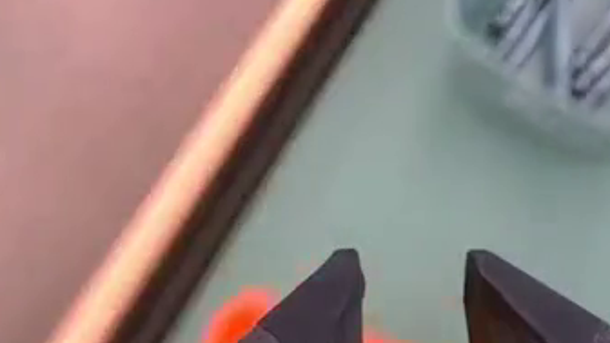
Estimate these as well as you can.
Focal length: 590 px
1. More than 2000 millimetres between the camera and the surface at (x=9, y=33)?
No.
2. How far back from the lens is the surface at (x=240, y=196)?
The surface at (x=240, y=196) is at a depth of 273 millimetres.
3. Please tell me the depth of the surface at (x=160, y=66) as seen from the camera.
In this image, the depth of the surface at (x=160, y=66) is roughly 1137 millimetres.
